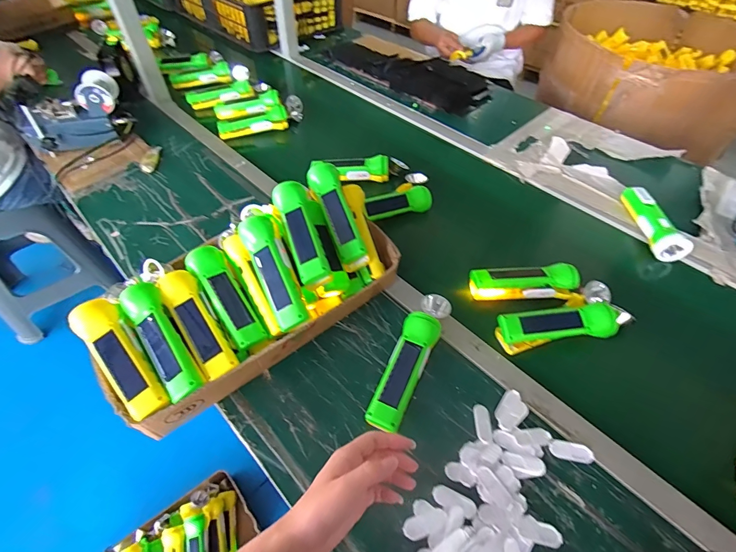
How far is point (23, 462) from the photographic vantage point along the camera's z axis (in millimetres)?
1139

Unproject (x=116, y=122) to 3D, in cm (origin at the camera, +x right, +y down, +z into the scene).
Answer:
(-57.1, -34.7, 85.5)

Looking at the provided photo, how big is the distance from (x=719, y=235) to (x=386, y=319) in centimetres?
66.3

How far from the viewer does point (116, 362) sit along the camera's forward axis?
455 millimetres

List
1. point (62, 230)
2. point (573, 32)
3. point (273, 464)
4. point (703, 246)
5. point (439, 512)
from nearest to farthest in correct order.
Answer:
1. point (439, 512)
2. point (273, 464)
3. point (703, 246)
4. point (62, 230)
5. point (573, 32)

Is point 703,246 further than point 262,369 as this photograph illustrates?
Yes

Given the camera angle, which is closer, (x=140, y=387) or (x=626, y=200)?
(x=140, y=387)

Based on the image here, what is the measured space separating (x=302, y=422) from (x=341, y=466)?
14.9cm

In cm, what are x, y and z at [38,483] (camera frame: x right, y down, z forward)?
(-97.4, 61.3, 111.5)

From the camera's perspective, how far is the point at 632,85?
1198 mm

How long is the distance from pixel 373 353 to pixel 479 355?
0.155 m

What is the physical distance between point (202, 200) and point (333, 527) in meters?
0.649

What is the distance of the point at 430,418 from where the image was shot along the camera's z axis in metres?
0.497

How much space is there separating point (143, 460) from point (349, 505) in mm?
1120

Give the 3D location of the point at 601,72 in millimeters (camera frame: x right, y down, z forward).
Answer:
(777, -678, 1258)

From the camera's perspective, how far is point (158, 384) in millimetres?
447

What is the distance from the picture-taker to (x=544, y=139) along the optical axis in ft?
3.016

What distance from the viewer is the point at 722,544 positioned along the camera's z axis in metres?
0.385

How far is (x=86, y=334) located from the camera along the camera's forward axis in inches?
17.85

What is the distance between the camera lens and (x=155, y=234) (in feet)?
2.323

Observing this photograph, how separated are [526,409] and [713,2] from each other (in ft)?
8.640

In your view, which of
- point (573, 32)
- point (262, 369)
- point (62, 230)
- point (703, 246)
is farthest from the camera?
point (573, 32)

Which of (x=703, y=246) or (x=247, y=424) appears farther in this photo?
(x=703, y=246)
